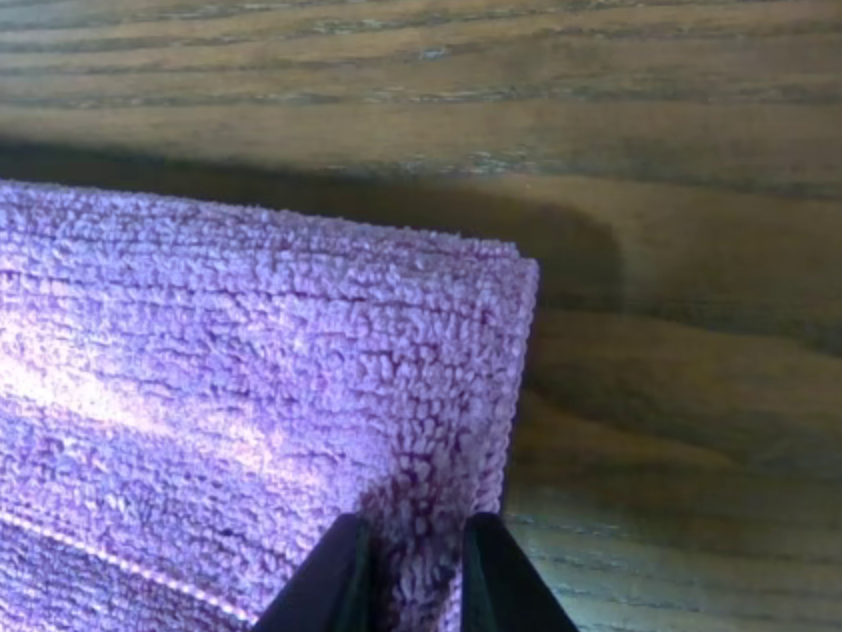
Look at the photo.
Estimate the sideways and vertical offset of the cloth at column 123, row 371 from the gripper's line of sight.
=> Roughly 0.050 meters left and 0.018 meters up.
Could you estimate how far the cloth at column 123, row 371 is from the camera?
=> I'd say 0.111 meters.
